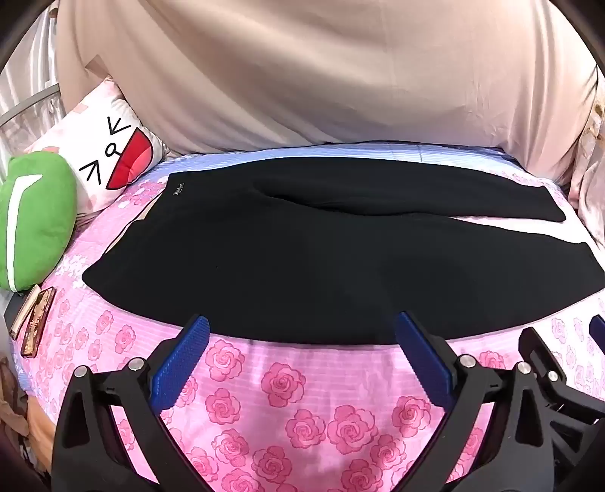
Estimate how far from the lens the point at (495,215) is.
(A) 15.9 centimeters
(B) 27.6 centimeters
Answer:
B
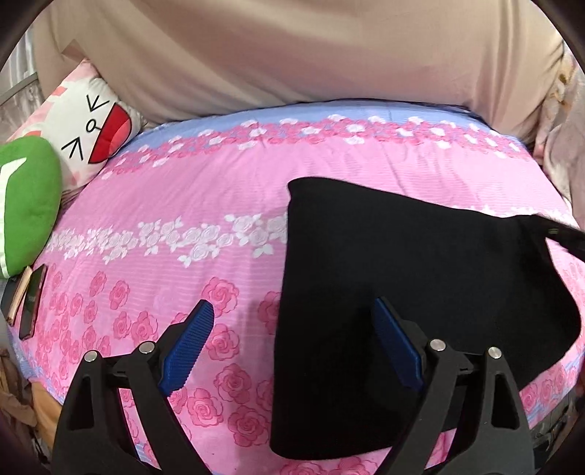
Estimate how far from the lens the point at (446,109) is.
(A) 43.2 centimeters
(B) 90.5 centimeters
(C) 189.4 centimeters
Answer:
A
